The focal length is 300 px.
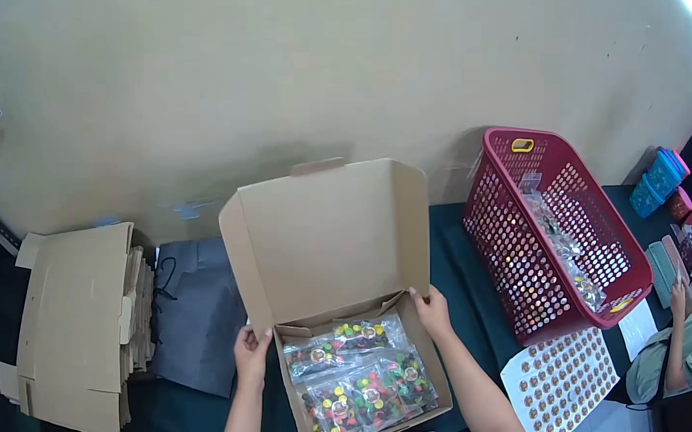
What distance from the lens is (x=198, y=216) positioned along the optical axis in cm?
71.9

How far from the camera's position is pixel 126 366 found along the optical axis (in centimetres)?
42.2

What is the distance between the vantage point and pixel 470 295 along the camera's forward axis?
75.5 cm

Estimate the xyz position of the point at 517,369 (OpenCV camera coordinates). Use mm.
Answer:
(456, 386, 612)

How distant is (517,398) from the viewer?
559mm

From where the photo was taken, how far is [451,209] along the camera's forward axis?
0.89m

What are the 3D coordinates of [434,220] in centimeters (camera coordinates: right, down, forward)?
(26.4, 1.1, 87.4)

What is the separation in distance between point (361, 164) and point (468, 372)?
43.1cm

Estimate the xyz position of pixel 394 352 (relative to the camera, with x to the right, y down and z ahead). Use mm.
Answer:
(116, 312, 635)

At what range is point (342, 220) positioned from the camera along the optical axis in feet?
1.91

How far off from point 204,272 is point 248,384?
1.238 ft

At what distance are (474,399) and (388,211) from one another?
394 mm

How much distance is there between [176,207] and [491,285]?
0.88 meters

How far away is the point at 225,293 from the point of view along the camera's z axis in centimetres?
69.0

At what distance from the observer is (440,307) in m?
0.56

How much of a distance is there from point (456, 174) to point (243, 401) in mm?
781

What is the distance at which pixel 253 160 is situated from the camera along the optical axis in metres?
0.70
